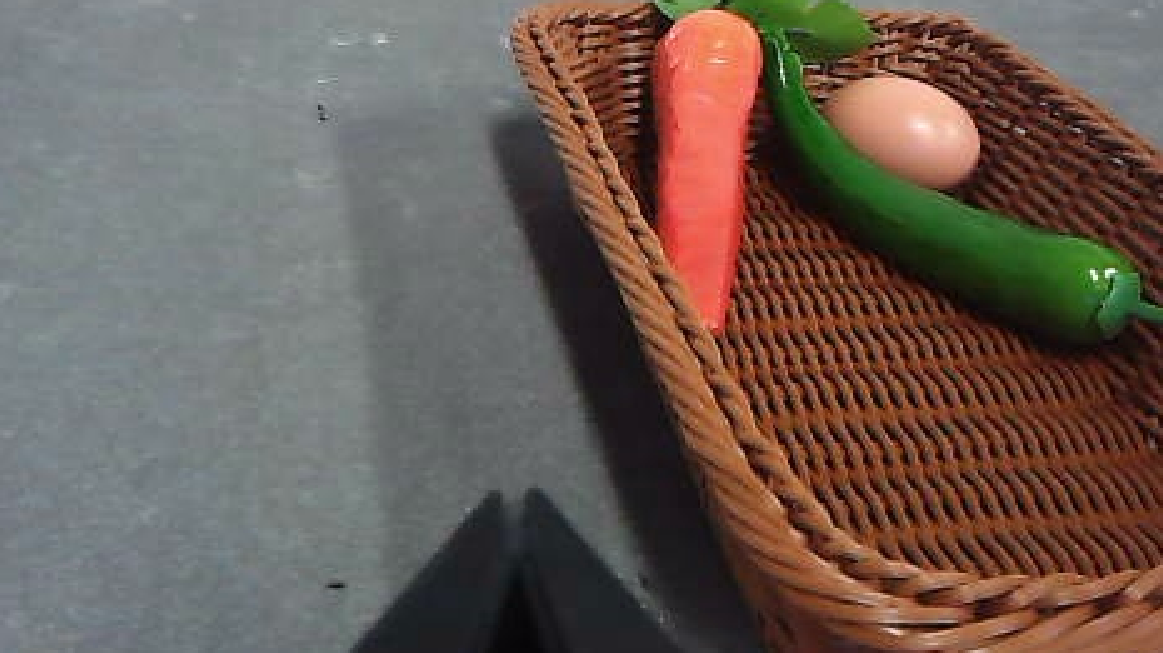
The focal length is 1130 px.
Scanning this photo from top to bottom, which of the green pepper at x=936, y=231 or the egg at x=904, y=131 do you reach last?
the green pepper
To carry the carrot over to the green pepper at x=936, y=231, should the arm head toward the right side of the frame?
yes
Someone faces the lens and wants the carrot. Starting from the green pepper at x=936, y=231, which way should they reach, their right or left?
right
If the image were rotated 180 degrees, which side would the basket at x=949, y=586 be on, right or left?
left
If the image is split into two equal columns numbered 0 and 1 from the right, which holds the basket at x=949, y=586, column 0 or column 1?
column 0
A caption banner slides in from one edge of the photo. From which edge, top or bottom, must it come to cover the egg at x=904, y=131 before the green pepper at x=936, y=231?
top
